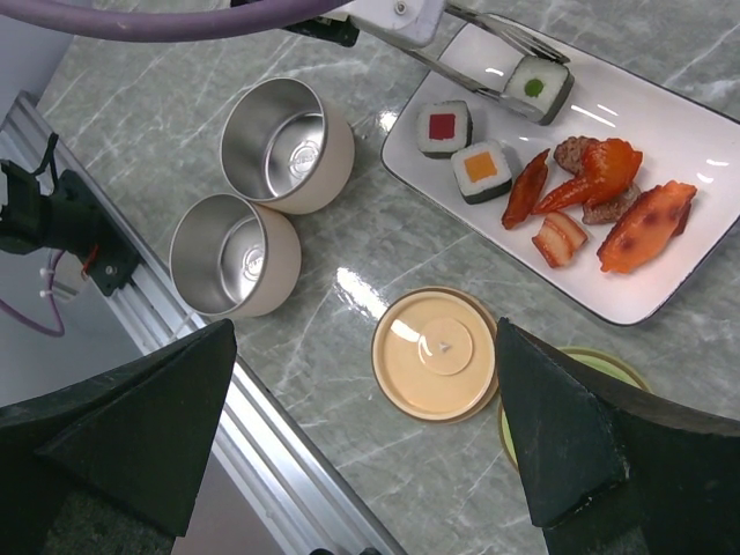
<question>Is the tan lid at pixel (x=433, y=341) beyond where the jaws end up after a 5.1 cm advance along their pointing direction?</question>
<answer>Yes</answer>
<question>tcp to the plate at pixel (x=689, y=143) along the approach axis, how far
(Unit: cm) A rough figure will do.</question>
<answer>19</answer>
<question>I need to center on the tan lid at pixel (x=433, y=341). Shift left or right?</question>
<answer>right</answer>
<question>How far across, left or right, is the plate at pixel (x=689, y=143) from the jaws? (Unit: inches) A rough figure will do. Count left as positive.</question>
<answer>-9</answer>
